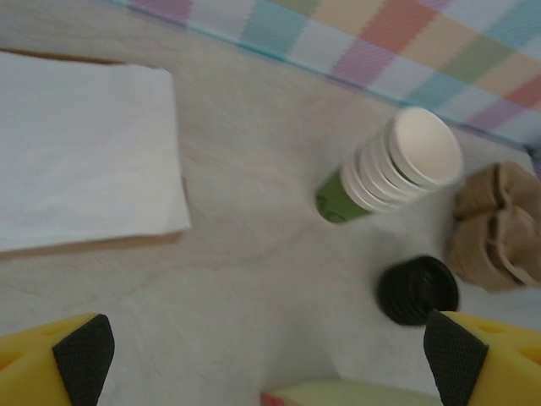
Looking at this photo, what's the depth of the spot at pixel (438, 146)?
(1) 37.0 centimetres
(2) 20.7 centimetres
1

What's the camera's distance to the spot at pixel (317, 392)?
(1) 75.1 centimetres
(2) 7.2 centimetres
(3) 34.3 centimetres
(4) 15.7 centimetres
3

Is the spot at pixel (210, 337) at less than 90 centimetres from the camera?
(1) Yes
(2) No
1

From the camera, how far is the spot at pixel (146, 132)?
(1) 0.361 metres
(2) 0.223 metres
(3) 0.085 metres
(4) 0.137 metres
1

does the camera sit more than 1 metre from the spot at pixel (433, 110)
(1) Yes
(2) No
2

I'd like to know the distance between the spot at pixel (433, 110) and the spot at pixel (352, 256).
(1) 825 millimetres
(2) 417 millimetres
2

